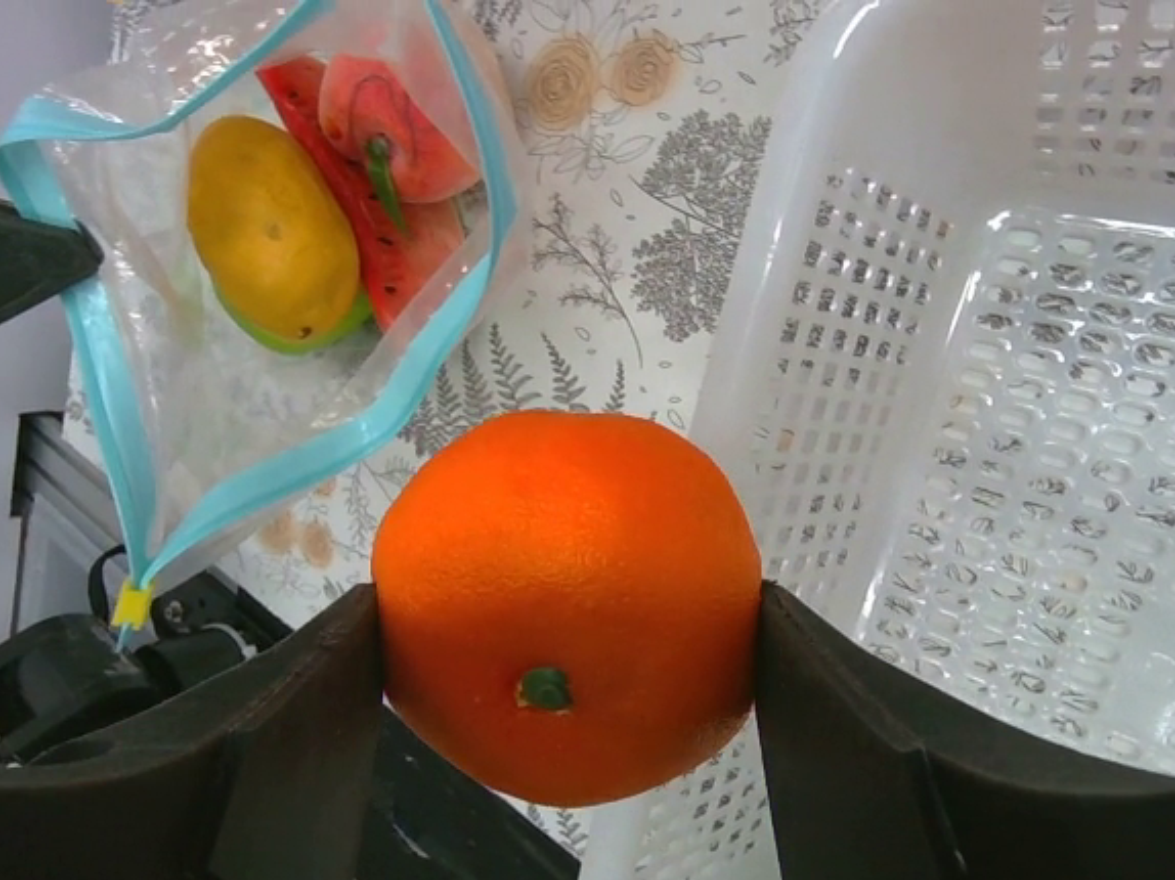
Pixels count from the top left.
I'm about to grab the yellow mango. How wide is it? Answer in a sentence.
The physical width of the yellow mango comes out to 2.3 in.
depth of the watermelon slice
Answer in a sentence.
Looking through the camera, the watermelon slice is about 13.3 in away.
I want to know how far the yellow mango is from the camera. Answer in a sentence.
From the lens, the yellow mango is about 12.0 in away.
